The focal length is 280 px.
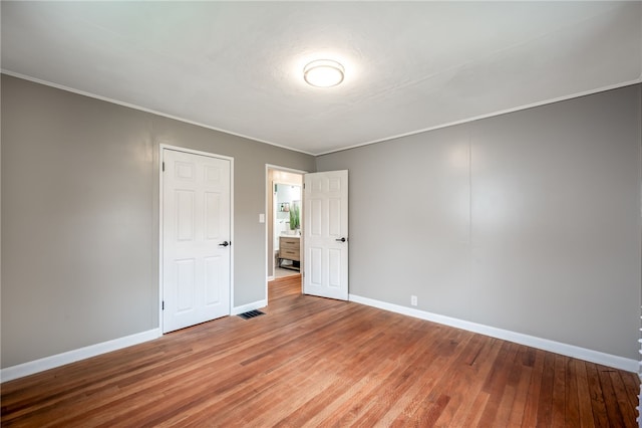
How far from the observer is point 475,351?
109 inches

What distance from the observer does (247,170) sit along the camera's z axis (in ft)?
12.9

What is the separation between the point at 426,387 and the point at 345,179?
9.84ft

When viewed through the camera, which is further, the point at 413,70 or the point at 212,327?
the point at 212,327

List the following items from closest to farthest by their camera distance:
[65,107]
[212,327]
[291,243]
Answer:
[65,107] → [212,327] → [291,243]

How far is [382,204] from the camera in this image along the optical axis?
4.07 m

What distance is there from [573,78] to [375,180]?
2339 millimetres

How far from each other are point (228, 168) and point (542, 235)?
3.70 metres

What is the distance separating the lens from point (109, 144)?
108 inches

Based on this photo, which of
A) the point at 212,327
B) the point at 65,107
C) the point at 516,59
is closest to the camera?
the point at 516,59

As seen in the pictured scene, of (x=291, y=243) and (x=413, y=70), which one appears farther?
(x=291, y=243)

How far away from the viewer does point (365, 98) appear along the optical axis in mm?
2721

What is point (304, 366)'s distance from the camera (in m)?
2.48

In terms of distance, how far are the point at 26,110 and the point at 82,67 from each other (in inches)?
26.1

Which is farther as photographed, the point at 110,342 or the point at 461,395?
the point at 110,342

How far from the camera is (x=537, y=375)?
2344mm

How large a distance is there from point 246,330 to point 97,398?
145 centimetres

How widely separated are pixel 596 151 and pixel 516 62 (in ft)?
4.28

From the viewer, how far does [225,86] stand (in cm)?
247

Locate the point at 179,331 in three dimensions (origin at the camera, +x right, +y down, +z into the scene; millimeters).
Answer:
(-1652, 1360, 3211)

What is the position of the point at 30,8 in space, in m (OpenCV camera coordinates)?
(-1.66, -1.17, 1.58)

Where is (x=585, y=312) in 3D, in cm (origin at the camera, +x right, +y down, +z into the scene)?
(248, 93, 259)

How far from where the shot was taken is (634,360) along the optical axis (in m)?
2.35
